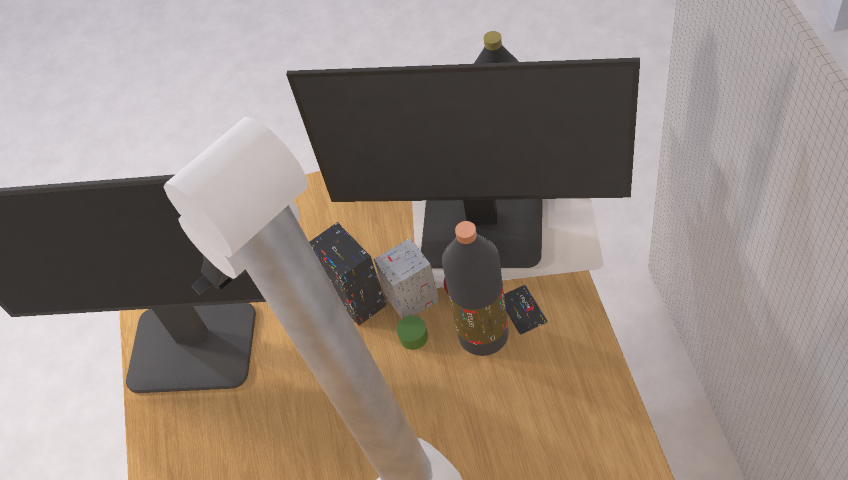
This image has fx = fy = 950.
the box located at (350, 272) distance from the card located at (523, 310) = 1 ft.
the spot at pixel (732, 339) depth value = 7 ft.
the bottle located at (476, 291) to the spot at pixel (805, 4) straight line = 7 ft.
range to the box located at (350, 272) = 5 ft.
